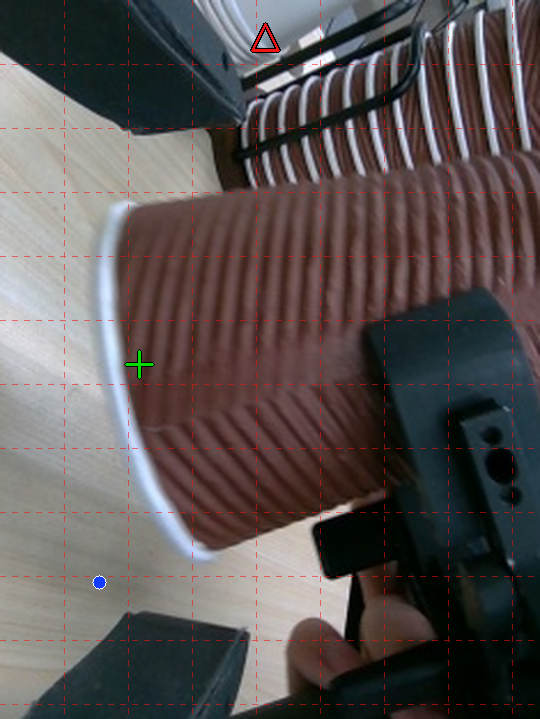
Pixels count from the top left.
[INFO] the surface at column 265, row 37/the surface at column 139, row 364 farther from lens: The surface at column 265, row 37.
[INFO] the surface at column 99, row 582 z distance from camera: 218 mm.
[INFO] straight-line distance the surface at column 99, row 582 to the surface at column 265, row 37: 270 mm.
